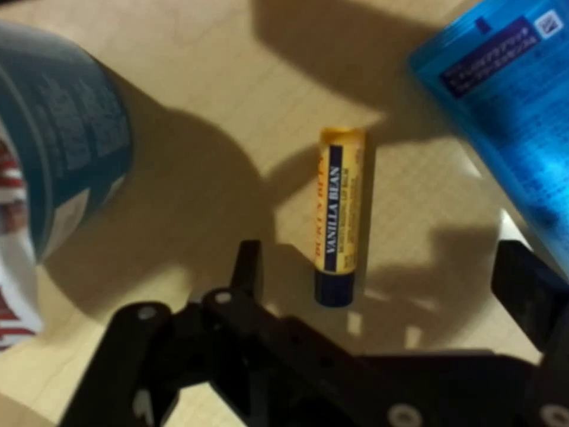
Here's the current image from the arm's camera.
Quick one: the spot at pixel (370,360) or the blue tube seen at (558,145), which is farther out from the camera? the blue tube seen at (558,145)
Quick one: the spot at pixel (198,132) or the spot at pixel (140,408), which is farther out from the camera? the spot at pixel (198,132)
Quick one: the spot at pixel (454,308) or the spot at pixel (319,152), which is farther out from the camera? the spot at pixel (454,308)
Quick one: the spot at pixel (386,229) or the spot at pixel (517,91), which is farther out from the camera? the spot at pixel (386,229)
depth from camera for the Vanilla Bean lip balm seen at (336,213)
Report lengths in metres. ~0.153 m
